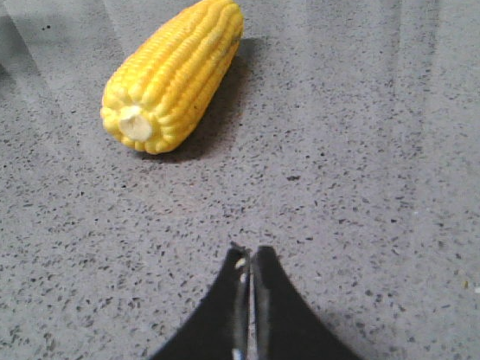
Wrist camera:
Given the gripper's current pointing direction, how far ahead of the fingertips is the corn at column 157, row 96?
0.103 m.

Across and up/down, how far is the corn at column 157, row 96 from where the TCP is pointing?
Left: 0.043 m, up: 0.029 m.

